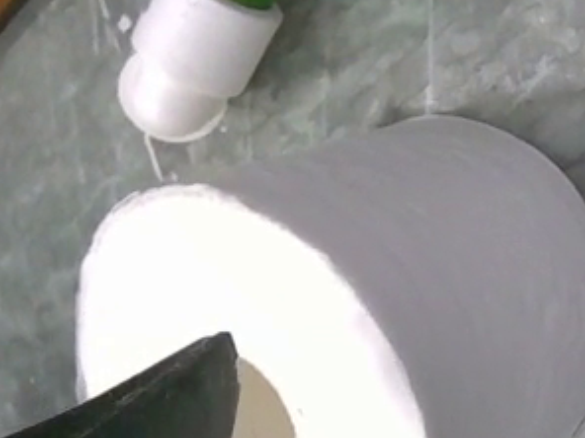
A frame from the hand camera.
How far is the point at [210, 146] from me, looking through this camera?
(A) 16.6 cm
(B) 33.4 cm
(B) 33.4 cm

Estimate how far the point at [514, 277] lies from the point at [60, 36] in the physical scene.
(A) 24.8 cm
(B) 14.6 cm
(A) 24.8 cm

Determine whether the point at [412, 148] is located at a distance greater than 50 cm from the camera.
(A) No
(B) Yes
(A) No

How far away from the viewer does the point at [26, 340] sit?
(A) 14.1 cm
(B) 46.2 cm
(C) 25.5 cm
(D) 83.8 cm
(B) 46.2 cm

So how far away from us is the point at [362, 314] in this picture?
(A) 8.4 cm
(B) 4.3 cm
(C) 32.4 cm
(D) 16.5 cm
(D) 16.5 cm

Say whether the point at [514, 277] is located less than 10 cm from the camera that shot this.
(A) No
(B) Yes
(A) No

